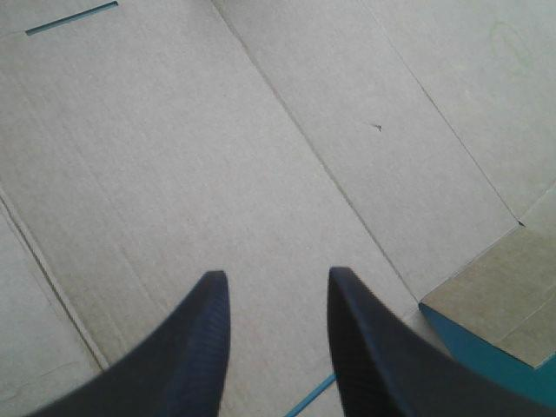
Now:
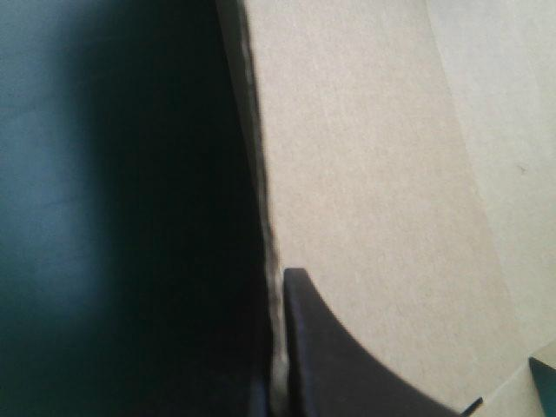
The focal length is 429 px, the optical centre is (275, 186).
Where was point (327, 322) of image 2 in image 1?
on the gripper
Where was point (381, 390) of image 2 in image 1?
on the gripper
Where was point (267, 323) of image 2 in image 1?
on the gripper
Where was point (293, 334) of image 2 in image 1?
on the gripper
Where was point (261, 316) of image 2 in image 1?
on the gripper
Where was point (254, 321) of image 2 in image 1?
on the gripper
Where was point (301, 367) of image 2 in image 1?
on the gripper
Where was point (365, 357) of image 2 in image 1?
on the gripper
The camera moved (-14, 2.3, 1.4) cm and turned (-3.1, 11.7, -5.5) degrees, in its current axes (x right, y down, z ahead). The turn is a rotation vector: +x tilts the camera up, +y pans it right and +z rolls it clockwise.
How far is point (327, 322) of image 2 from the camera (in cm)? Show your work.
In image 1: it moves with the camera, so can't triangulate
Estimated depth ≈ 8.7 cm
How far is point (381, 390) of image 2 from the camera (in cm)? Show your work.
In image 1: it moves with the camera, so can't triangulate
Estimated depth ≈ 6.4 cm
